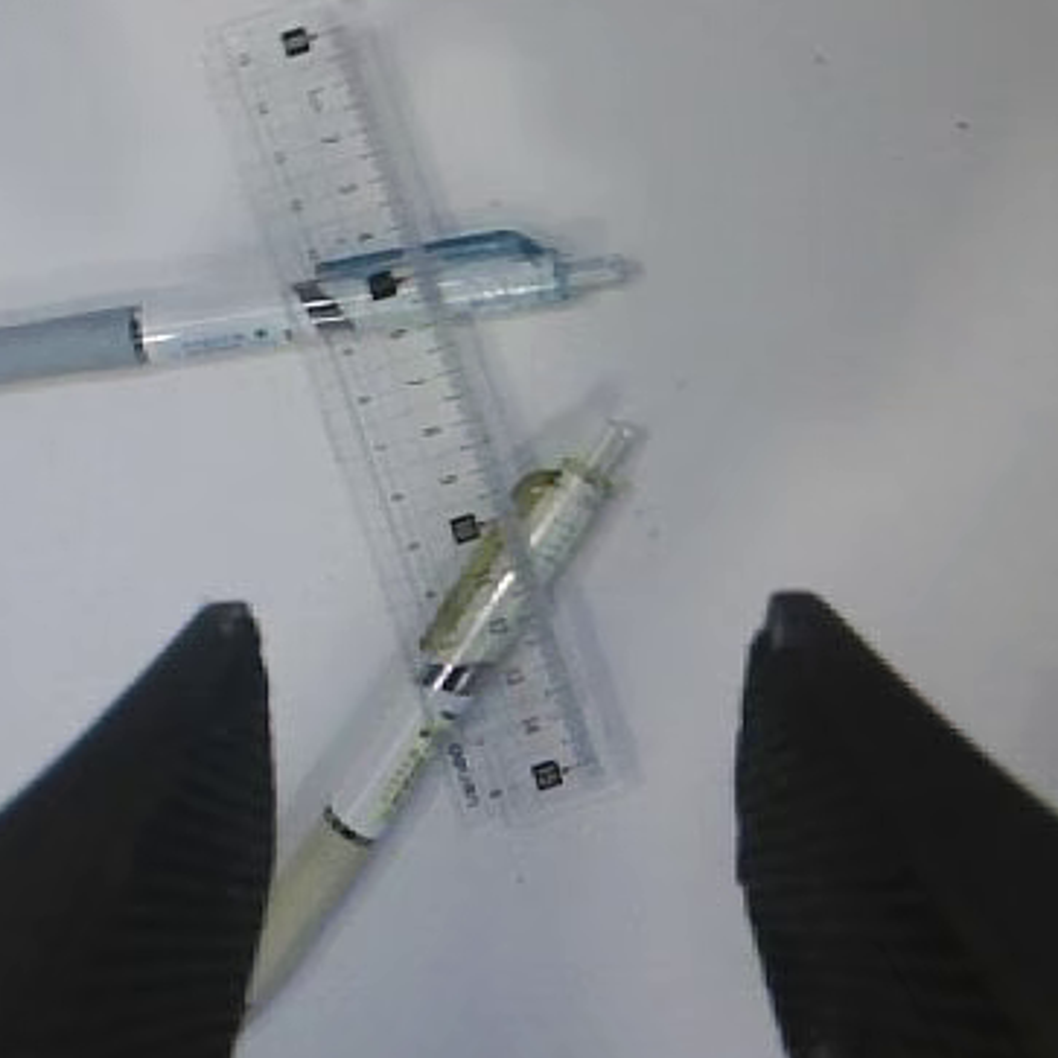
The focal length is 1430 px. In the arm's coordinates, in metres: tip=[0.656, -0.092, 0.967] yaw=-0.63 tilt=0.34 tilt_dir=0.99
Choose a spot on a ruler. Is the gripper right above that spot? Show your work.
Ruler: pixel (406, 380)
Where the gripper would land: (497, 388)
Offset right in the picture ≈ -0.018 m
Offset up in the picture ≈ 0.001 m
Picture right, in the arm's axes = (cos(yaw), sin(yaw)) = (cos(-0.63), sin(-0.63)) = (0.808, -0.589)
Picture up, in the arm's axes = (-sin(yaw), cos(yaw)) = (0.589, 0.808)
Move = offset right × picture right + offset up × picture up = -0.018 × (0.808, -0.589) + 0.001 × (0.589, 0.808) = (-0.014, 0.011) m
New position = tip + move = (0.656, -0.092) + (-0.014, 0.011) = (0.642, -0.081) m
Length of the move = √((-0.014)² + 0.011²) = 0.018 m
Lined up (within 0.02 m)? 0.018 < 0.02, so yes
